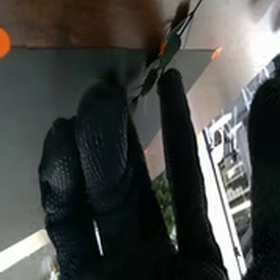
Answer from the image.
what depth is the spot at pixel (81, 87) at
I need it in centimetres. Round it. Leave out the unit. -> 13
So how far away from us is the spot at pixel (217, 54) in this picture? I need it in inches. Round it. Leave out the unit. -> 8
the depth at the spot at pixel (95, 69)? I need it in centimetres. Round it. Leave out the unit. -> 13
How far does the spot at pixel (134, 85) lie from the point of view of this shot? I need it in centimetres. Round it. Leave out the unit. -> 16
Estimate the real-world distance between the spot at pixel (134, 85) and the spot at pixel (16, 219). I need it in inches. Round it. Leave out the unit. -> 8
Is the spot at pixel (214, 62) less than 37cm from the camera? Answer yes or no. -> yes
